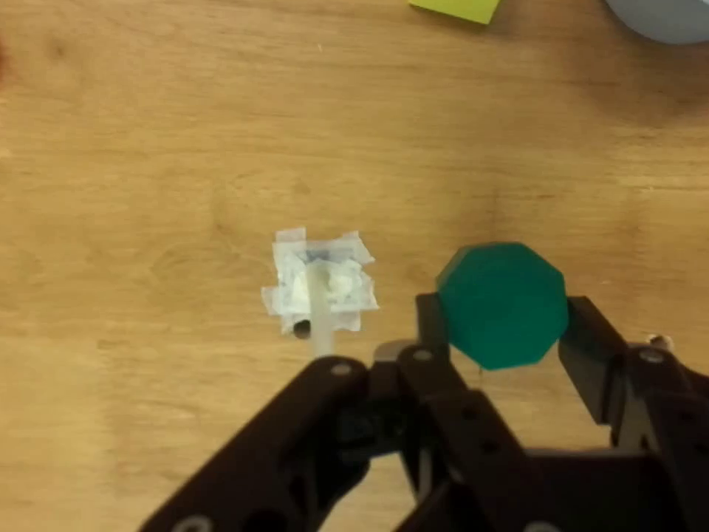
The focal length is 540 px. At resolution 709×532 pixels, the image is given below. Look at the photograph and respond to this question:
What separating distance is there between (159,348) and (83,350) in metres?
0.032

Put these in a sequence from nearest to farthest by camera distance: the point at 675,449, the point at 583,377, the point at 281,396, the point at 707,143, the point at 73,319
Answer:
the point at 675,449 → the point at 281,396 → the point at 583,377 → the point at 707,143 → the point at 73,319

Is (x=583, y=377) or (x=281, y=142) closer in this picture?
(x=583, y=377)

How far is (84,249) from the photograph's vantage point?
0.240m

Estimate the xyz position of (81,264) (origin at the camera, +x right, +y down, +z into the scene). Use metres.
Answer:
(-0.115, 0.000, 0.241)

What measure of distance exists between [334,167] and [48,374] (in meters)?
0.154

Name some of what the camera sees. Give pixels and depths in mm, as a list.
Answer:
- green block (502, 307): 154 mm
- tape (350, 287): 234 mm

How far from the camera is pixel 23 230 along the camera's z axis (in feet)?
0.789

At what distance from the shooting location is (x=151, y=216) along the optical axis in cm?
23.6

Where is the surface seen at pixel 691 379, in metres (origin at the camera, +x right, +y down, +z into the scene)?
(0.077, 0.026, 0.118)

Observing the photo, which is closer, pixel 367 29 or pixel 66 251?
pixel 367 29

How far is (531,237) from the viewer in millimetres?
228

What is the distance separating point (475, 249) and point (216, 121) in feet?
0.405

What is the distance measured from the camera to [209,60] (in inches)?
8.88

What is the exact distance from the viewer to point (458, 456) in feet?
0.278

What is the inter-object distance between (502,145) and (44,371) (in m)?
0.220

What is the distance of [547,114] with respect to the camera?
22.0 cm

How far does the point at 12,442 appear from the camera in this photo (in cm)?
25.4
